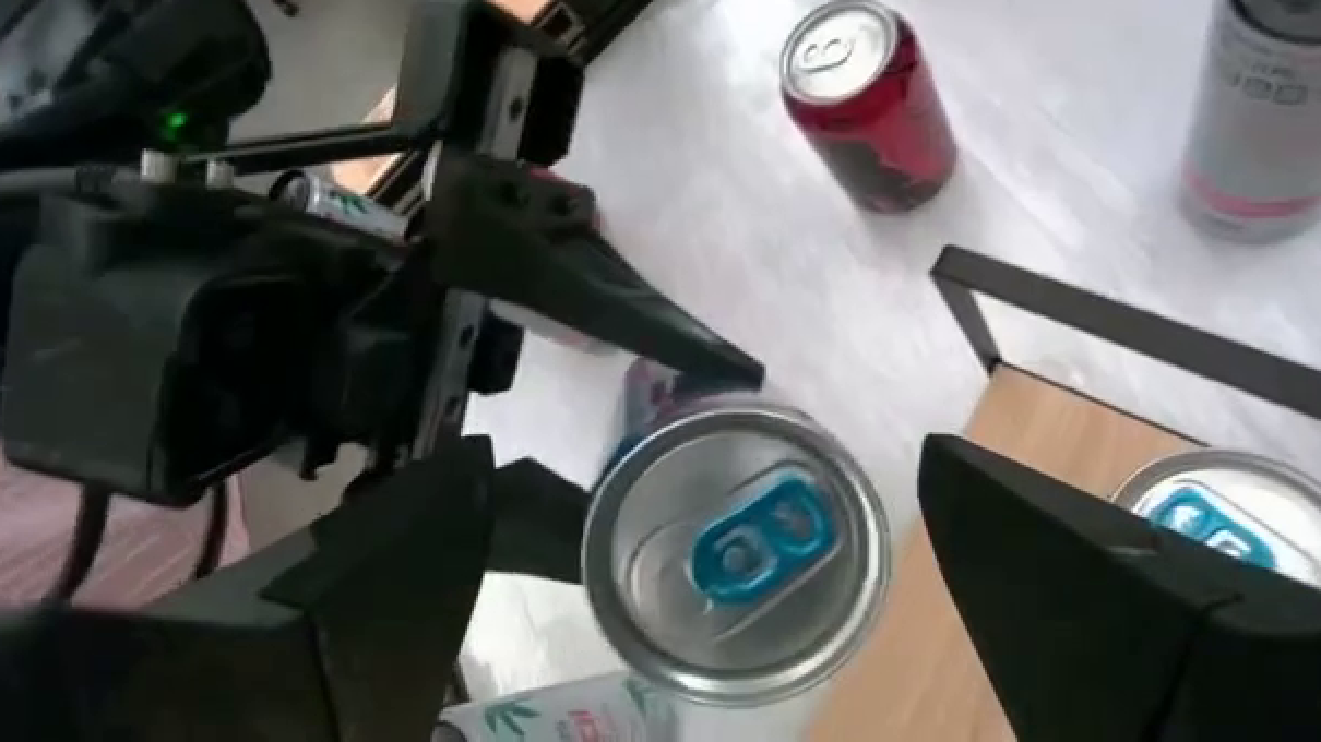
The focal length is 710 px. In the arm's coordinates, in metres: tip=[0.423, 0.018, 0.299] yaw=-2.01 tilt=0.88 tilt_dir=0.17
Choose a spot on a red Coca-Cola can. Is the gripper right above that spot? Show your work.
Red Coca-Cola can: pixel (863, 105)
Where the gripper would land: (752, 480)
Offset right in the picture: about -0.018 m, ignoring height (the point only appears right of the landing spot because of the viewpoint)
Offset up in the picture: about 0.185 m
Picture right, in the arm's axes = (cos(yaw), sin(yaw)) = (cos(-2.01), sin(-2.01)) = (-0.425, -0.905)
Picture up, in the arm's axes = (-sin(yaw), cos(yaw)) = (0.905, -0.425)
Move = offset right * picture right + offset up * picture up = -0.018 * (-0.425, -0.905) + 0.185 * (0.905, -0.425) = (0.175, -0.062) m
Target = tip + move = (0.423, 0.018) + (0.175, -0.062) = (0.598, -0.044) m
Distance to move = sqrt(0.175^2 + (-0.062)^2) = 0.186 m
Lined up (within 0.02 m)? 0.186 >= 0.02, so no
